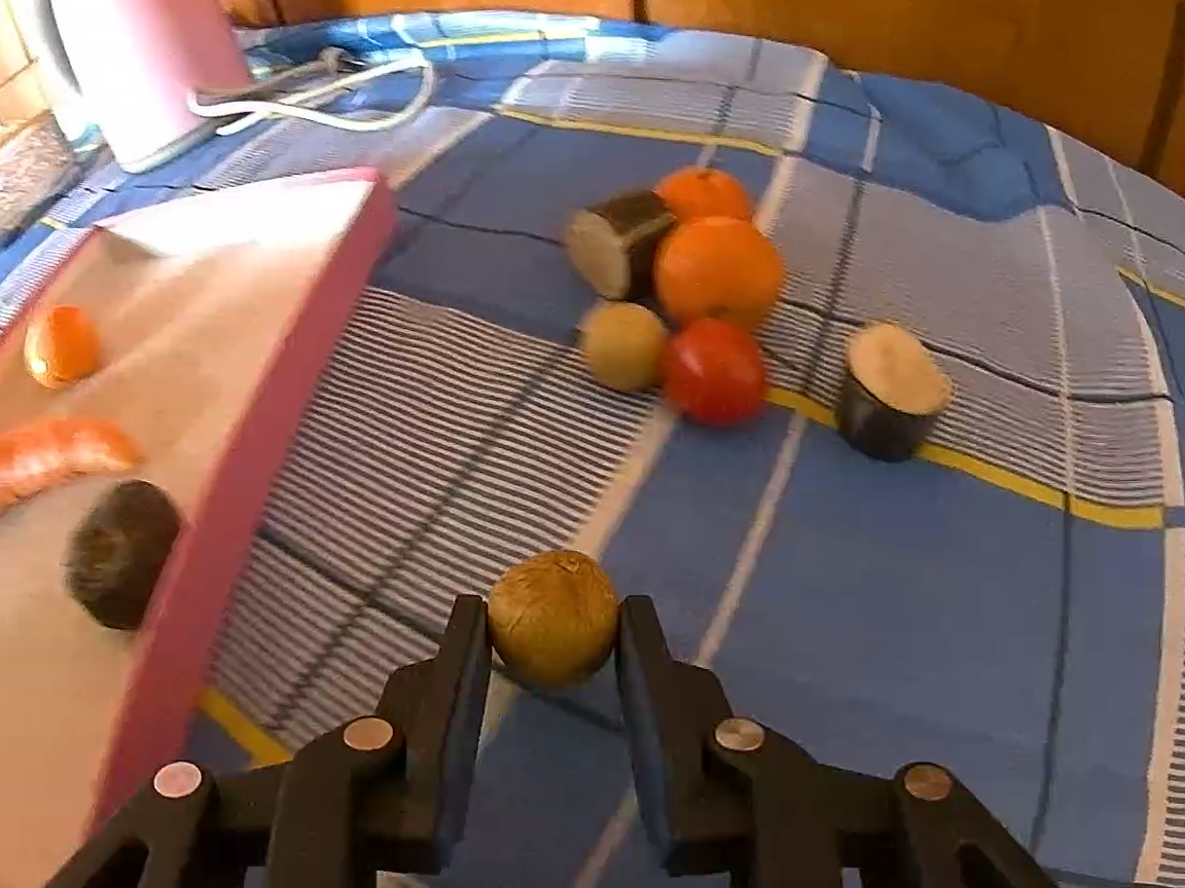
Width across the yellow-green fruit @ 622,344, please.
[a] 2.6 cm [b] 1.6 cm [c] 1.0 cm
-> [a]
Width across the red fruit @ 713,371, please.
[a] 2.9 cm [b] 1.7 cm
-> [a]
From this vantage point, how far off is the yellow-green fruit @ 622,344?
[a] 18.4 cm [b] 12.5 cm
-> [a]
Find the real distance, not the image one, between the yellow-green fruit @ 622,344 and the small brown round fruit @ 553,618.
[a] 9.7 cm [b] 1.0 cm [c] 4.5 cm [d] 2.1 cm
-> [a]
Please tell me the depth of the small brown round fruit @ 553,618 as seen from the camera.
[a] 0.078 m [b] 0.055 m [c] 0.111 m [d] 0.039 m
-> [c]
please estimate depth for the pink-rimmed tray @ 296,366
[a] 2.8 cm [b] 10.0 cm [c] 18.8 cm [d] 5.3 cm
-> [c]
